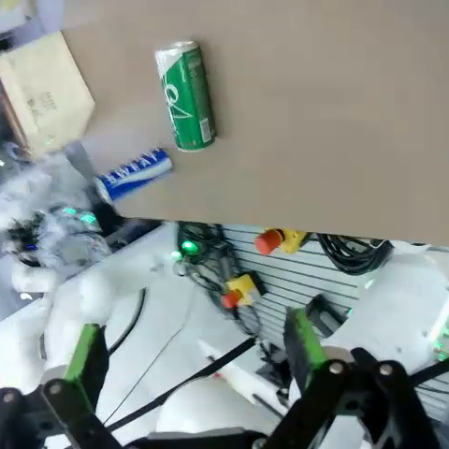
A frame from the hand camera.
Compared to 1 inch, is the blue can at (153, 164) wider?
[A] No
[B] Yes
[B]
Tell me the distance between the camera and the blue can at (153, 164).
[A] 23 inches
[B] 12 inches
[A]
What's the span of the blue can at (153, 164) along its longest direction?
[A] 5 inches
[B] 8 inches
[A]
